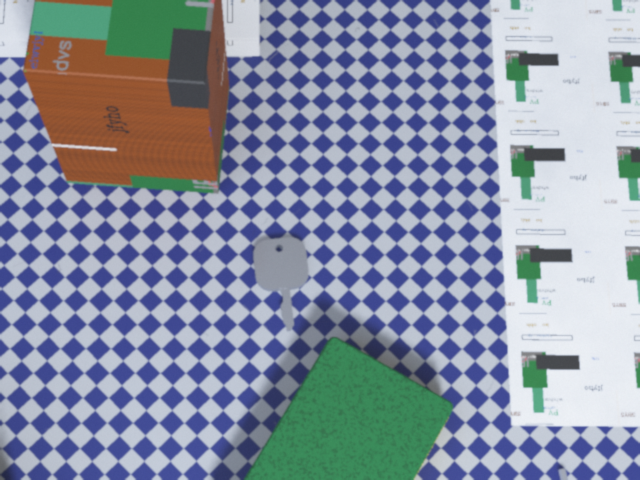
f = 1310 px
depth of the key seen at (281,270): 68 cm.
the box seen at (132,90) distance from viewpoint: 59 cm.
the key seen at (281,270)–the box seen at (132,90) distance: 14 cm.
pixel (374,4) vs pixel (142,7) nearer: Pixel (142,7).
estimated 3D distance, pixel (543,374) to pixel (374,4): 23 cm.
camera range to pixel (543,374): 67 cm.
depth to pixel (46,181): 70 cm.
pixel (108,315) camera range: 67 cm.
